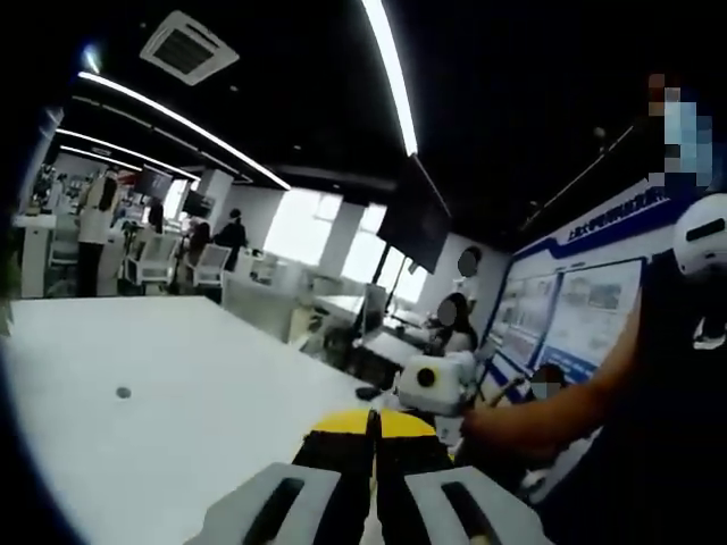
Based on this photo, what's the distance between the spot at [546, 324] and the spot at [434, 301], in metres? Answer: 2.63
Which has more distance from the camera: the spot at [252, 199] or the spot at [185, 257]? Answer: spot at [252, 199]
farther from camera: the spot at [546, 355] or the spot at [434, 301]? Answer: spot at [434, 301]
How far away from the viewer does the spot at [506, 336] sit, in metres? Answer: 3.02
